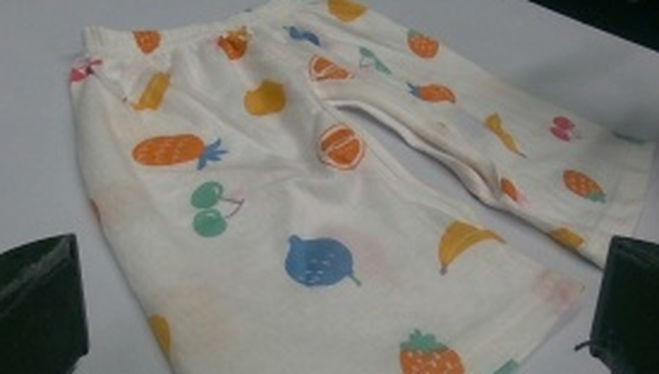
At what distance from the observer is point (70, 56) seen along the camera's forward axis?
0.302 meters

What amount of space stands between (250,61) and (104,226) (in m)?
0.155

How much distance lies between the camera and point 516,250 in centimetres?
24.1

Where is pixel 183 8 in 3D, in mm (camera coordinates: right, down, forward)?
(-110, -133, 388)

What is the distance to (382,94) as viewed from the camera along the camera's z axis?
31.8 centimetres

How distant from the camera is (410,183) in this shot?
0.262m

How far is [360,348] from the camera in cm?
18.2

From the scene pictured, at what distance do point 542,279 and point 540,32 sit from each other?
345mm

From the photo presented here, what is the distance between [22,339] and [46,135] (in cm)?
20.1

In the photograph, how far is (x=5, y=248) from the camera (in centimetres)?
18.4

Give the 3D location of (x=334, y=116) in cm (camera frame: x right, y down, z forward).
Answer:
(0.2, -3.6, 27.4)

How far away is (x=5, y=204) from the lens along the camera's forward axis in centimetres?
20.1

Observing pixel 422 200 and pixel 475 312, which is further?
pixel 422 200

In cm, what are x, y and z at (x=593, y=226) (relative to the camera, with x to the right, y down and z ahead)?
(13.3, 2.0, 27.2)

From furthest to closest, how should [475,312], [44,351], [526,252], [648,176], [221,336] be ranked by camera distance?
[648,176] → [526,252] → [475,312] → [221,336] → [44,351]

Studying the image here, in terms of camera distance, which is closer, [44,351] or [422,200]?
[44,351]

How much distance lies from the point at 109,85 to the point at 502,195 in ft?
0.699

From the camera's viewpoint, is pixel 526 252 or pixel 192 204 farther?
pixel 526 252

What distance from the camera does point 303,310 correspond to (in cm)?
19.0

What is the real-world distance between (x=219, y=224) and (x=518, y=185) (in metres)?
0.161

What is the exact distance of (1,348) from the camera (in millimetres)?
63

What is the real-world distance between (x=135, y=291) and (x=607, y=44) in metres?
0.503

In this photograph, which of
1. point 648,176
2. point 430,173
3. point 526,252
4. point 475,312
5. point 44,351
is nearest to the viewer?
point 44,351
